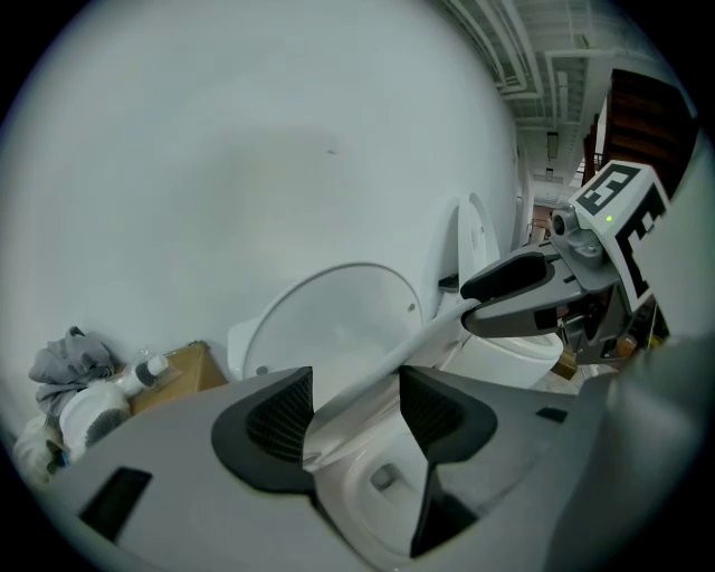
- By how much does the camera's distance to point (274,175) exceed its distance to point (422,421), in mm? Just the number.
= 243
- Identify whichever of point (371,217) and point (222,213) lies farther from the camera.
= point (371,217)
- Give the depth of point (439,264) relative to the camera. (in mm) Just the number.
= 790
